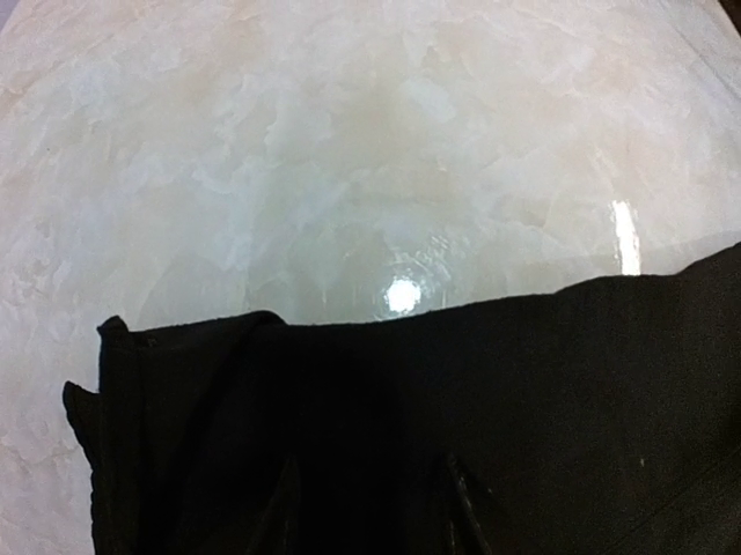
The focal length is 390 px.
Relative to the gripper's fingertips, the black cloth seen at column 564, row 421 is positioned 5.6 cm right, 0.6 cm up and 1.0 cm forward.
